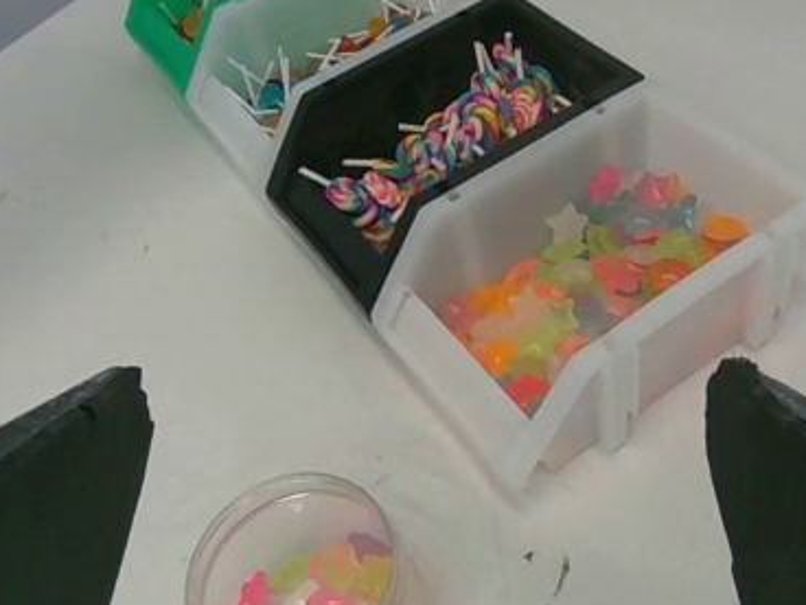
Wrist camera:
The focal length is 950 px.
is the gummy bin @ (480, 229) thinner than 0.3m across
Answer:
yep
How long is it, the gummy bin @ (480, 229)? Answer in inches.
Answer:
7.4in
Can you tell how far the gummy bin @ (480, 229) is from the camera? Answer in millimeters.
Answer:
462mm
